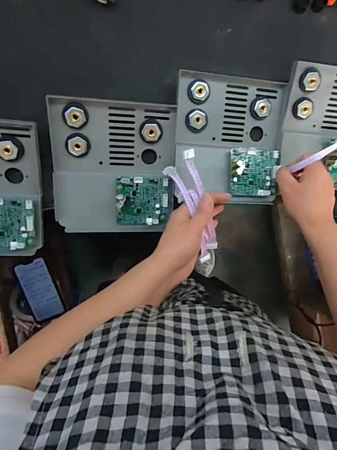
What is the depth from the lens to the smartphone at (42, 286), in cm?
73.1
